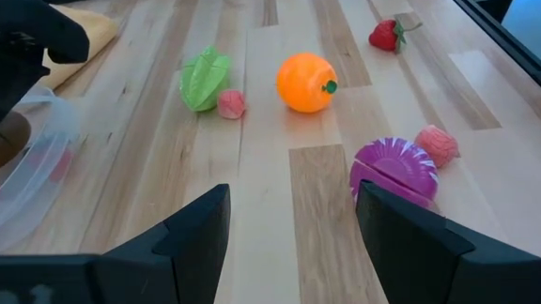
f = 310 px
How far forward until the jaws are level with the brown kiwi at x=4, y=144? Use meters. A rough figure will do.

0.16 meters

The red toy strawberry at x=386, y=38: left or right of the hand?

right

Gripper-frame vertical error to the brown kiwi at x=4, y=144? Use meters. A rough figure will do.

0.04 meters down

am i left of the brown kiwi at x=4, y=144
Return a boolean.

false

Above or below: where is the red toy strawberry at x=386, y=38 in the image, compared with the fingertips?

above

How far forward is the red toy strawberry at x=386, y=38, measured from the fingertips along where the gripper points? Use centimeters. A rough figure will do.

25 centimeters

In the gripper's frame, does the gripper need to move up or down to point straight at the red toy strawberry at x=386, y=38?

up

